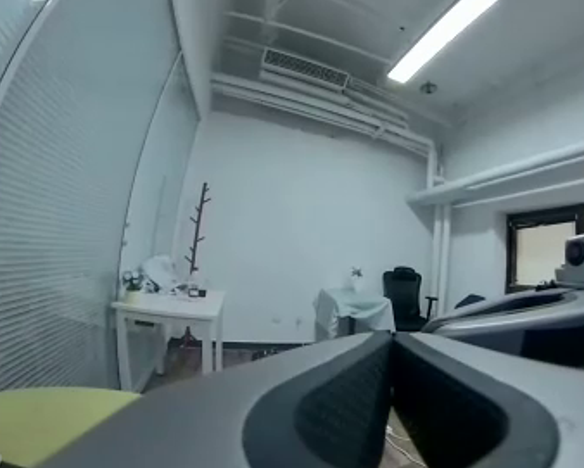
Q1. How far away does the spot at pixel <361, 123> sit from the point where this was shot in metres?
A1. About 2.91 m from the camera.

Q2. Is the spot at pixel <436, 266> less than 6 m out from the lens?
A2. Yep.

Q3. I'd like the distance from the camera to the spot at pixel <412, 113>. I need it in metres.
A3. Close to 2.98 m.

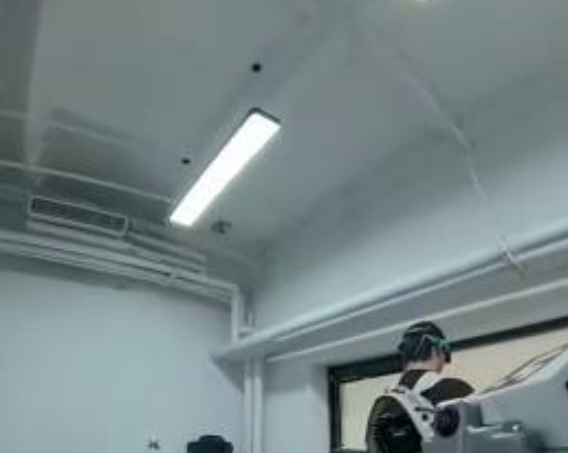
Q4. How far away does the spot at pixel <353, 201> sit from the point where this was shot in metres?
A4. About 3.28 m from the camera.

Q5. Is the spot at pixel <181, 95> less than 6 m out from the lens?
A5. Yep.

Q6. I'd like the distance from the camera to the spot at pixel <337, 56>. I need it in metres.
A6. Close to 2.19 m.

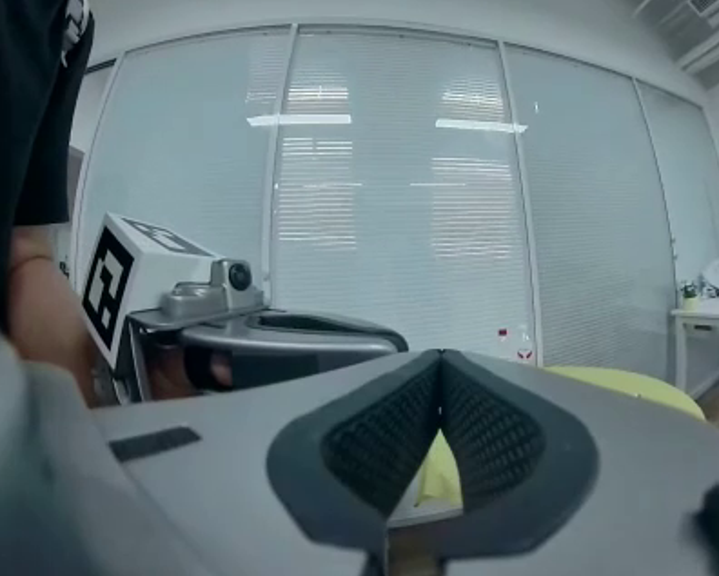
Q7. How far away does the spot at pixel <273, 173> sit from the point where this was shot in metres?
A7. About 1.10 m from the camera.

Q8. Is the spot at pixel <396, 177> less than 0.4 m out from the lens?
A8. Nope.

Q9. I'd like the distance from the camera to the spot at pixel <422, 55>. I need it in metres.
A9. Close to 1.00 m.

